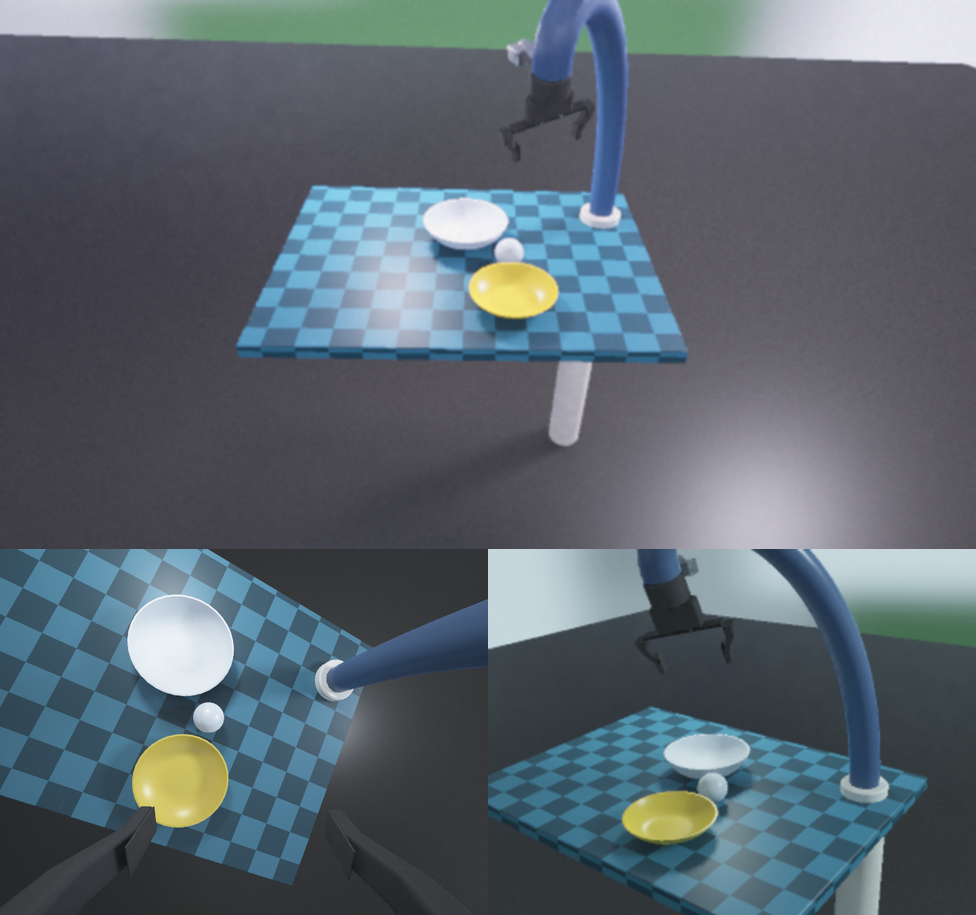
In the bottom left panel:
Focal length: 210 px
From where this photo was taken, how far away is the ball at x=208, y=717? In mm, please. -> About 364 mm from the camera.
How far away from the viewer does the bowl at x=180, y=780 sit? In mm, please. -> 402 mm, roughly.
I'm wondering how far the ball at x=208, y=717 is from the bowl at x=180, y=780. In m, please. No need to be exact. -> About 0.14 m, straight-line.
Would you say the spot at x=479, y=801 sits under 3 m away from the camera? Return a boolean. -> True
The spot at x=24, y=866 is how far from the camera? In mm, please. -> I'd estimate 996 mm.
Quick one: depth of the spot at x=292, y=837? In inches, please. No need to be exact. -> 18 in or so.
